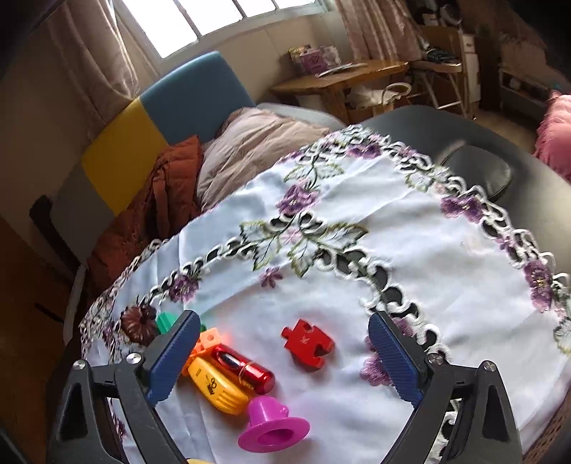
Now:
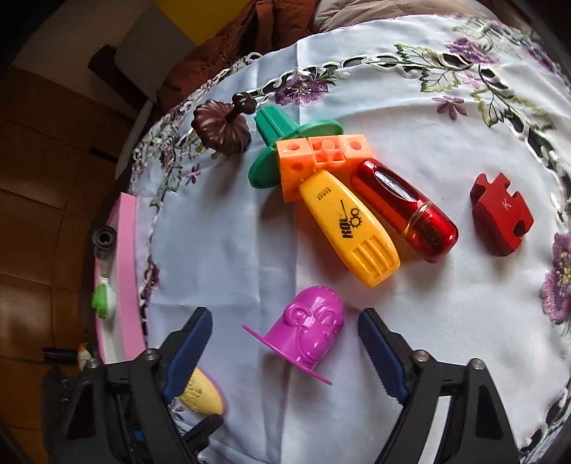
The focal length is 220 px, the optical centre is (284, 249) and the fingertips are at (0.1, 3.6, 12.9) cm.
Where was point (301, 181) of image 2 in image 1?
[188, 365]
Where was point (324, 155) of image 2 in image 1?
[194, 349]
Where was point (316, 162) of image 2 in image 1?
[190, 355]
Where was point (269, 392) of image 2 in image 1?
out of view
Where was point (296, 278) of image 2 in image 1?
[203, 419]
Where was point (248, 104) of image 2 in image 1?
[150, 313]
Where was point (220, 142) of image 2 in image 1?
[141, 338]
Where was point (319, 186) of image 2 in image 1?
[195, 368]
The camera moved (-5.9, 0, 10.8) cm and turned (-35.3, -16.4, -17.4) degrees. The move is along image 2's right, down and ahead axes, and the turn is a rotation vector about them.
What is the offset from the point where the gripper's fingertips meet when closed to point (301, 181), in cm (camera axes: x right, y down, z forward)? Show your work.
Same point in image 1: (188, 365)
Lens distortion: too large to triangulate
Depth ≈ 12.8 cm
Right of the camera ≈ 1.1 cm
Down from the camera ≈ -4.1 cm
Offset = (right, down, depth) - fingertips = (1.1, -4.1, 12.8) - (0.1, 3.6, 12.9) = (1.0, -7.7, -0.1) cm
Between the fingers? no
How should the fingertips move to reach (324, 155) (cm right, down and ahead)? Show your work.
Same point in image 1: (194, 349)
Lens distortion: too large to triangulate
Depth ≈ 11.7 cm
Right of the camera ≈ 2.3 cm
Down from the camera ≈ -5.4 cm
Offset = (right, down, depth) - fingertips = (2.3, -5.4, 11.7) - (0.1, 3.6, 12.9) = (2.2, -9.0, -1.2) cm
Between the fingers? no
